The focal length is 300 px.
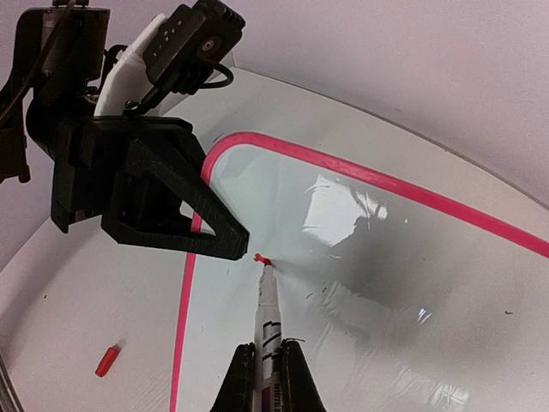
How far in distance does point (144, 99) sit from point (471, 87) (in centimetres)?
42.2

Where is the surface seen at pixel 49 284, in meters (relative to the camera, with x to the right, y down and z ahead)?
(-0.331, 0.116, 0.351)

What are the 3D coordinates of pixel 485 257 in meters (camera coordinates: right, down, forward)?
(0.094, 0.022, 0.103)

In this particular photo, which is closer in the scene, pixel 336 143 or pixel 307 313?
pixel 307 313

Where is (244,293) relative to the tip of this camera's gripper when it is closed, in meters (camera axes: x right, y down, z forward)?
(-0.012, -0.005, 0.064)

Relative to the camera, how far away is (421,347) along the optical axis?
12.0 cm

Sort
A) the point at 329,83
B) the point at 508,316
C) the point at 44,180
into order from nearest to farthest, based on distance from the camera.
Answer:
the point at 508,316 → the point at 44,180 → the point at 329,83

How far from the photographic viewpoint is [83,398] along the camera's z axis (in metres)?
0.26

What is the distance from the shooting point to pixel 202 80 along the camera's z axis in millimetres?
159

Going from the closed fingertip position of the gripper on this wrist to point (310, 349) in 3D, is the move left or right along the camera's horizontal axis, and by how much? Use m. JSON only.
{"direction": "right", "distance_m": 0.023}

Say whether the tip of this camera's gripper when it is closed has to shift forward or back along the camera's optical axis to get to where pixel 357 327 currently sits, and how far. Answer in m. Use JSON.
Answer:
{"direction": "forward", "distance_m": 0.039}

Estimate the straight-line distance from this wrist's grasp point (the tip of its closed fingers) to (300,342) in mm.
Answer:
59

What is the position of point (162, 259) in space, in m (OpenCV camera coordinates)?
(-0.135, 0.067, 0.357)

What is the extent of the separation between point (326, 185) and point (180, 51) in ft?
0.32

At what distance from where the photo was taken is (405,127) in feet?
1.55

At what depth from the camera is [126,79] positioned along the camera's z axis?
0.468 ft

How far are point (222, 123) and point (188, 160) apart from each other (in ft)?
1.17

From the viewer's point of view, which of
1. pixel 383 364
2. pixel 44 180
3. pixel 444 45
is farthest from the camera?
pixel 44 180

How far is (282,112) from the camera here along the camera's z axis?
1.616 feet

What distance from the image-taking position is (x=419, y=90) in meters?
0.40

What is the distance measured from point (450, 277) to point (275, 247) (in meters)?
0.08

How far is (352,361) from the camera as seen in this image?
0.444 ft

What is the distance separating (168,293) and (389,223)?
28.8 centimetres

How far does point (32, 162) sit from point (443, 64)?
2.152 feet

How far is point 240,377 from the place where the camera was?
0.235ft

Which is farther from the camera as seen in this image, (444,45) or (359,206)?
(444,45)
